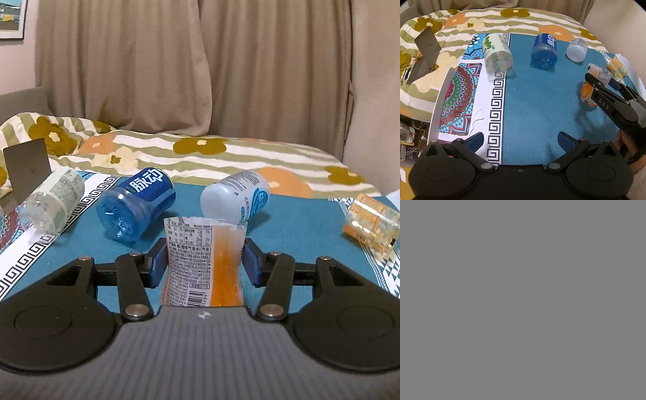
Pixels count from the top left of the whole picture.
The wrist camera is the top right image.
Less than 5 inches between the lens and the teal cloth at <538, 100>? no
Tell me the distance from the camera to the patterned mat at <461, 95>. 8.8 inches
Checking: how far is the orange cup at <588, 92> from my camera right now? 8.1 inches
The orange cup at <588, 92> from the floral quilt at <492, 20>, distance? 36.8 inches
